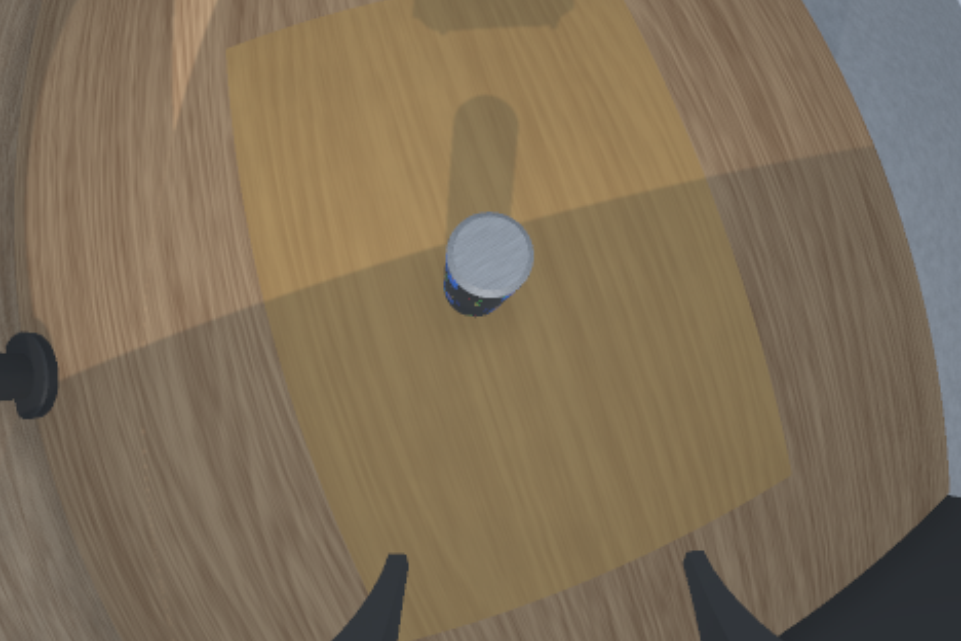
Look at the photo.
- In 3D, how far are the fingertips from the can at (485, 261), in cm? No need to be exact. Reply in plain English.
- The straight-line distance between the gripper tips and the can at (485, 261) is 20 centimeters.
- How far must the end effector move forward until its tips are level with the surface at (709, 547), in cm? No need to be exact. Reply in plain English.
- The approach-axis offset between the TCP and the surface at (709, 547) is 22 centimeters.
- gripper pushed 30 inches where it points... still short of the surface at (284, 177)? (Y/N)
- N.
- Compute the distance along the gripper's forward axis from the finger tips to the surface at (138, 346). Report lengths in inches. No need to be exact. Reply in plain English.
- In the pointing direction, the distance still to close between the jaws and the surface at (138, 346) is 9 inches.
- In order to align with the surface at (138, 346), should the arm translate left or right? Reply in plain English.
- To reach the surface at (138, 346), the hand has to go left.
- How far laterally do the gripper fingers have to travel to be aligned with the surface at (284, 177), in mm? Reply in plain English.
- I need to move sideways to line up with the surface at (284, 177), and the move is 221 millimeters left.
